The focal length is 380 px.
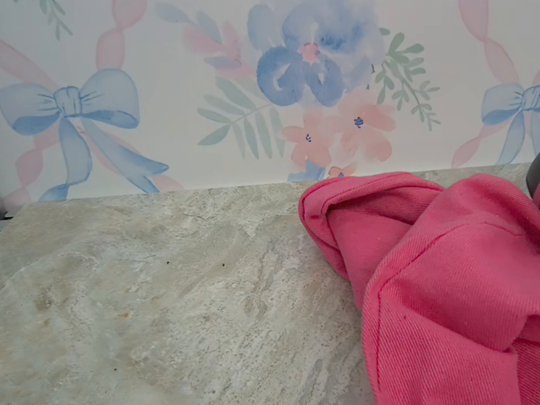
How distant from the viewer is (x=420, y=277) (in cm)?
19.9

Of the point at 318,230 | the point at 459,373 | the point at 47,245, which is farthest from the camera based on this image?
the point at 47,245

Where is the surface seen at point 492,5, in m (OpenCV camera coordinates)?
(0.264, -0.217, 0.432)

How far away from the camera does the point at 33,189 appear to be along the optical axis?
0.501m

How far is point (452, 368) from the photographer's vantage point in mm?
168

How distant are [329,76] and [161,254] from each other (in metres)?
0.266

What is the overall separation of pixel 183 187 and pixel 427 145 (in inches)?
12.92

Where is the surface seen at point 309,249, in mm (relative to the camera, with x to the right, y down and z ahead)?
(40, 44, 361)

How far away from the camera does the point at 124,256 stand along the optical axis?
1.245 feet

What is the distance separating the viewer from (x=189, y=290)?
330mm

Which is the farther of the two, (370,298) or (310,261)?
(310,261)

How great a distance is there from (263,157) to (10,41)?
0.899 ft

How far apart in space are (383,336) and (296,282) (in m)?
0.141

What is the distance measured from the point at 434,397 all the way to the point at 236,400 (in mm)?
124

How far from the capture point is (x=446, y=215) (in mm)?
240

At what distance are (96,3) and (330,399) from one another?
41.0cm

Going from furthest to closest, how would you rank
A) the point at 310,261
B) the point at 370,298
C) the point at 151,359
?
the point at 310,261
the point at 151,359
the point at 370,298

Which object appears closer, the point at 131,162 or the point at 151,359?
the point at 151,359

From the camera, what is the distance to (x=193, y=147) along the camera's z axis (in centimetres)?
48.7

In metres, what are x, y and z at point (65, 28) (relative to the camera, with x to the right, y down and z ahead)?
(-0.200, -0.162, 0.429)

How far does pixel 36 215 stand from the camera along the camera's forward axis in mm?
463

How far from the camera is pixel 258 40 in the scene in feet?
1.444

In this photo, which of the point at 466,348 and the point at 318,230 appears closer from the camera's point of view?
the point at 466,348
